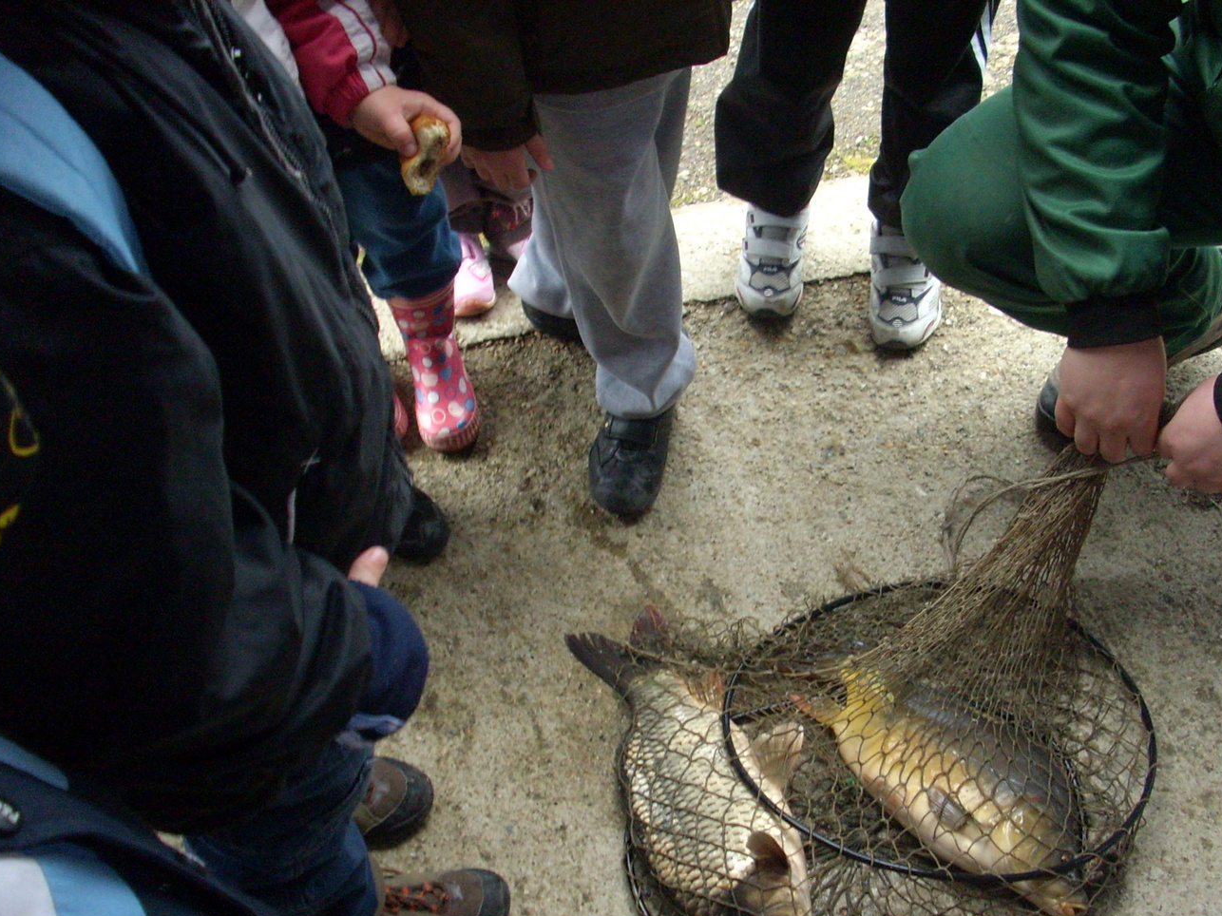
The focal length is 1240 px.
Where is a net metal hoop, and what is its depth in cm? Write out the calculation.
Position in the image: (940, 870)
Edge pixels: (724, 709), (1147, 803)
Span in pixels = √((1147 - 724)² + (803 - 709)²) = 433 px
True span ≈ 39.2 cm
Distance from the camera = focal length · true span / span in pixels = 1240 · 39.2 / 433 = 112.3 cm
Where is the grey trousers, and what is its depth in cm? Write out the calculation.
Position in the image: (613, 239)
Edge pixels: (603, 93), (628, 415)
Span in pixels = √((628 - 603)² + (415 - 93)²) = 323 px
True span ≈ 33.6 cm
Distance from the camera = focal length · true span / span in pixels = 1240 · 33.6 / 323 = 129.0 cm
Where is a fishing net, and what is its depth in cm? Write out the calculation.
Position in the image: (888, 782)
Edge pixels: (641, 914), (1112, 658)
Span in pixels = √((1112 - 641)² + (914 - 658)²) = 536 px
True span ≈ 50.5 cm
Distance from the camera = focal length · true span / span in pixels = 1240 · 50.5 / 536 = 116.8 cm
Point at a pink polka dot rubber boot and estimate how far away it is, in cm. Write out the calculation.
Position in the image: (438, 372)
Edge pixels: (421, 296), (456, 450)
Span in pixels = √((456 - 421)² + (450 - 296)²) = 158 px
True span ≈ 18.6 cm
Distance from the camera = focal length · true span / span in pixels = 1240 · 18.6 / 158 = 146.0 cm
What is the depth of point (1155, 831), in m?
1.199
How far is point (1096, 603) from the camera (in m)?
1.361
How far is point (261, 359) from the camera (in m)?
0.735
